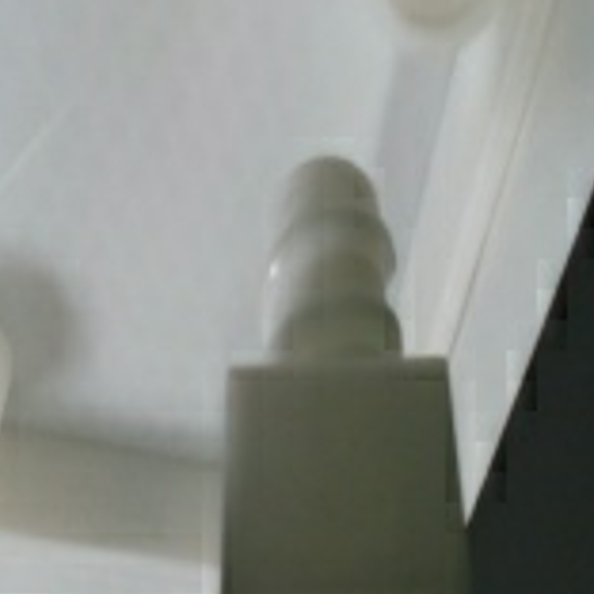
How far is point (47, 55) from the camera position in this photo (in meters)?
0.157

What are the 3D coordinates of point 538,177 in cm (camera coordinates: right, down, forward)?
(5.8, -1.6, 14.6)

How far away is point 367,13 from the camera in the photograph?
155mm

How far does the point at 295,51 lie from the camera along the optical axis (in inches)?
6.20

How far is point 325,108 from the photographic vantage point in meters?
0.164

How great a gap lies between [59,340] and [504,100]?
13.6 cm

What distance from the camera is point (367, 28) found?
0.156 metres

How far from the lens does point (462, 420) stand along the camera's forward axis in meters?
0.175

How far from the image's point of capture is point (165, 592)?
0.197 meters

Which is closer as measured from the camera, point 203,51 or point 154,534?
point 203,51

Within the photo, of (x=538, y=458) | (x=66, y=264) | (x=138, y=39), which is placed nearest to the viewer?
(x=138, y=39)

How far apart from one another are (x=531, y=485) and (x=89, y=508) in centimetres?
16.0

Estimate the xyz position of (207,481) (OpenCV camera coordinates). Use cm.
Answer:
(-3.1, 3.6, 20.8)

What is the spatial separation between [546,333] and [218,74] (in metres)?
0.117

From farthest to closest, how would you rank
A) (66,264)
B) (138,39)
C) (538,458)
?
(538,458) > (66,264) > (138,39)

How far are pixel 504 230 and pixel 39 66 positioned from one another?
4.77 inches

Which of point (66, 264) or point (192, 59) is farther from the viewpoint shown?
point (66, 264)

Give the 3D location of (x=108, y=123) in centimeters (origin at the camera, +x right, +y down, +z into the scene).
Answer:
(-5.1, -2.6, 16.4)

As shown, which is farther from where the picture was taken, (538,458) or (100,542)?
(538,458)

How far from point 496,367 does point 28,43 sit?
133mm

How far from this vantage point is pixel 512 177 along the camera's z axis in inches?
5.78

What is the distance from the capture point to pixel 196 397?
0.199 m
